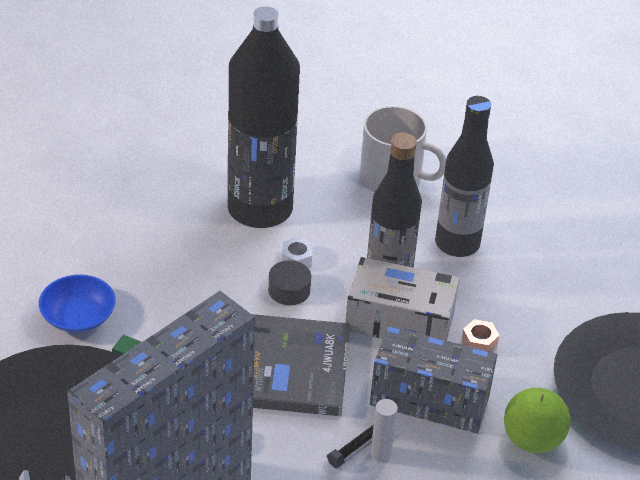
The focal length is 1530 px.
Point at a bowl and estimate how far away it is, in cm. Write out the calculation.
Location: (77, 303)
Edge pixels: (39, 303), (114, 303)
Apparent size = 114 - 39 = 75 px
Physical size ≈ 9.1 cm
Depth = focal length * physical size / apparent size = 1530 * 9.1 / 75 = 185.6 cm
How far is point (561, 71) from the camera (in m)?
2.289
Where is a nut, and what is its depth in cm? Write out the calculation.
Location: (298, 248)
Edge pixels: (282, 250), (311, 253)
Apparent size = sqrt((311 - 282)^2 + (253 - 250)^2) = 29 px
Physical size ≈ 3.7 cm
Depth = focal length * physical size / apparent size = 1530 * 3.7 / 29 = 195.2 cm
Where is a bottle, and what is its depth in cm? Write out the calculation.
Location: (396, 207)
Edge pixels: (373, 195), (421, 201)
Apparent size = sqrt((421 - 373)^2 + (201 - 195)^2) = 48 px
Physical size ≈ 5.9 cm
Depth = focal length * physical size / apparent size = 1530 * 5.9 / 48 = 188.1 cm
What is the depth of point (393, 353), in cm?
175.6
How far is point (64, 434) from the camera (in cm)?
173.9
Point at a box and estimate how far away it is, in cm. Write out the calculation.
Location: (433, 378)
Edge pixels: (374, 364), (489, 394)
Apparent size = sqrt((489 - 374)^2 + (394 - 364)^2) = 119 px
Physical size ≈ 13.5 cm
Depth = focal length * physical size / apparent size = 1530 * 13.5 / 119 = 173.6 cm
